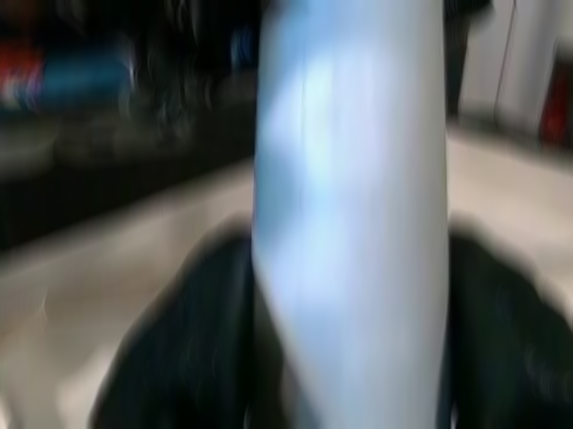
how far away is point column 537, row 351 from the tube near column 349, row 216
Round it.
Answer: 3 centimetres
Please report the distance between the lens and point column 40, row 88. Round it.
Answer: 10 centimetres
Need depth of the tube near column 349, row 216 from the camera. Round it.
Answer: 8 centimetres
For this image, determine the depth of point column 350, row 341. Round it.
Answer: 8 centimetres
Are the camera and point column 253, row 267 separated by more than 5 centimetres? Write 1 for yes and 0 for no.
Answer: 1
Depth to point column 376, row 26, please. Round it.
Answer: 8 centimetres
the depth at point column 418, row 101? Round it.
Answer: 8 centimetres
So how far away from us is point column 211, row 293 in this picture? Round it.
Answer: 8 centimetres
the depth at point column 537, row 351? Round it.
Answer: 6 centimetres
